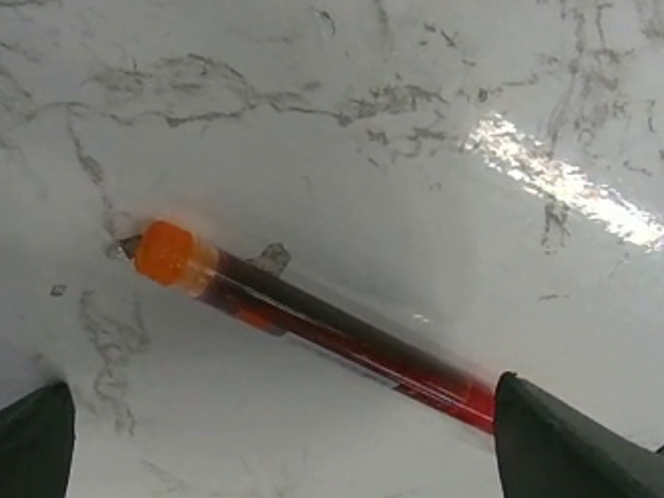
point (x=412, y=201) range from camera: 13.8 cm
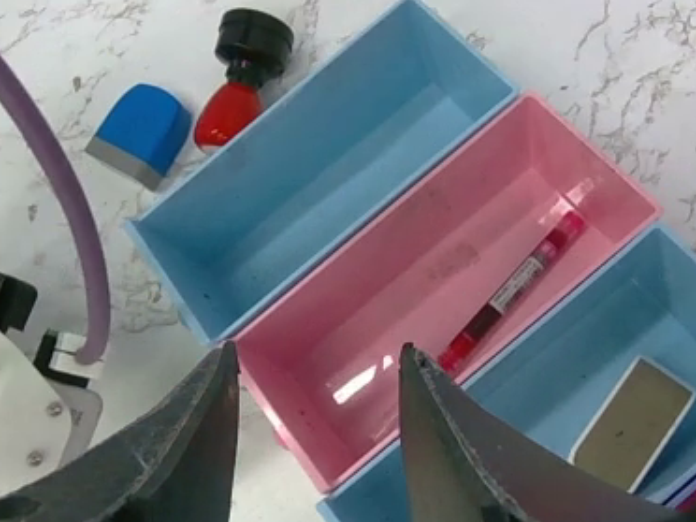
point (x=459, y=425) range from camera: 10.1 cm
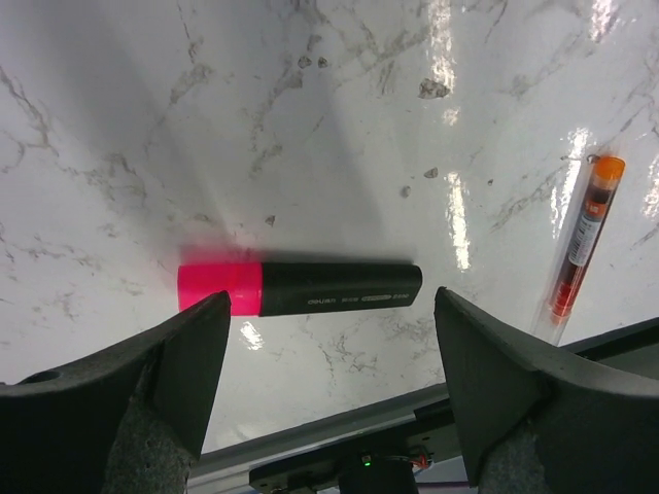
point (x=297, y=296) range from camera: 16.8 cm
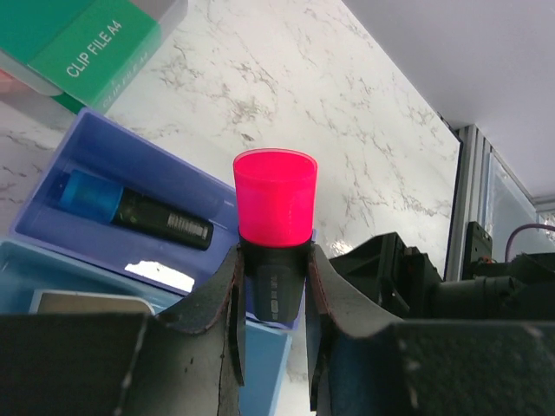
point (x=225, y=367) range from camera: 7.5 cm
